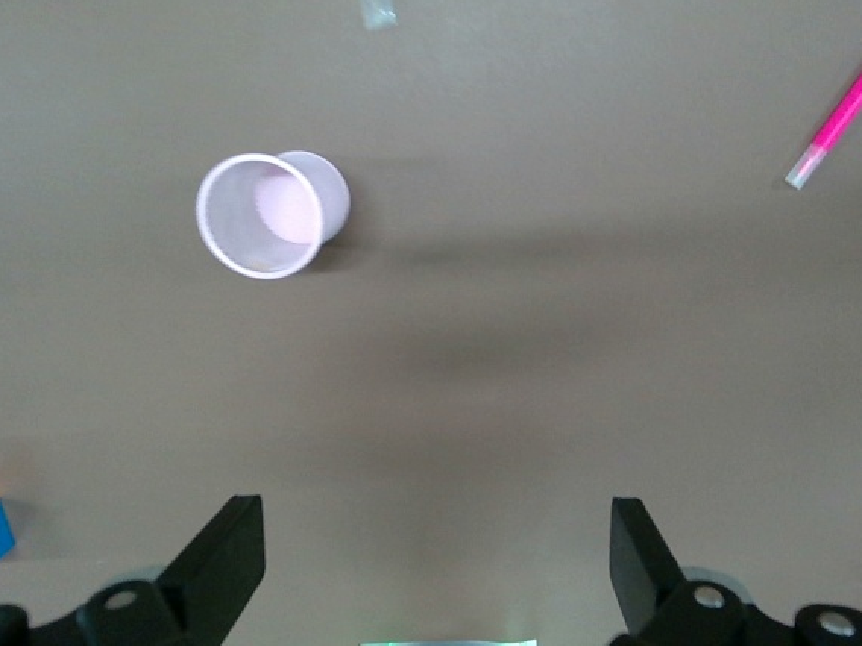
**How far would my fingertips travel in a straight line to get to the small white scrap at x=378, y=15 (centimeters)? Round it.**
The straight-line distance between the gripper tips and the small white scrap at x=378, y=15 is 40 centimetres.

